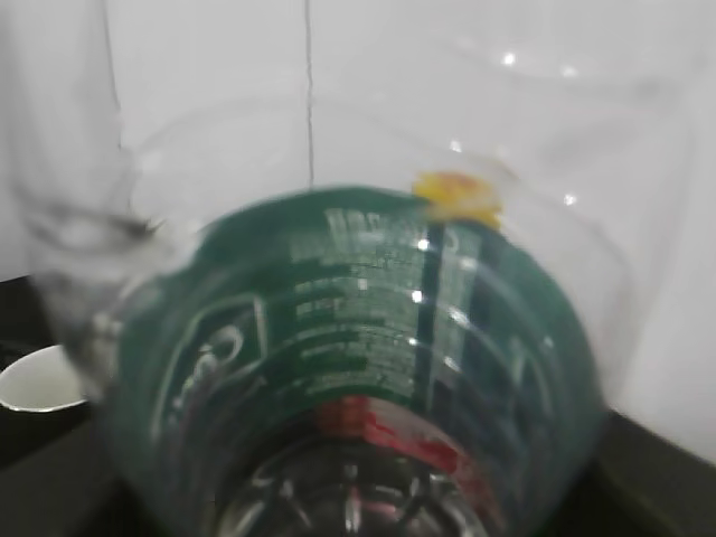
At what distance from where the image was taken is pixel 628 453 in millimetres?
71

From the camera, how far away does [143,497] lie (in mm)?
68

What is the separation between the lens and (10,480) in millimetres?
65

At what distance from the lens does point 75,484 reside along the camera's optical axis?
6.4 cm

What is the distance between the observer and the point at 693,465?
0.222 ft

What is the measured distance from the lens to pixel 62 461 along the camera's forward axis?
69mm

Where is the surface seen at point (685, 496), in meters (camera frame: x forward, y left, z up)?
(0.060, -0.035, -0.027)

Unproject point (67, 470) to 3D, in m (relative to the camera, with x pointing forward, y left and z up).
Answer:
(0.067, 0.036, -0.027)

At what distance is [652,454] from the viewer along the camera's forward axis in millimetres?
70

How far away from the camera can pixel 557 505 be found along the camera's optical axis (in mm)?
76
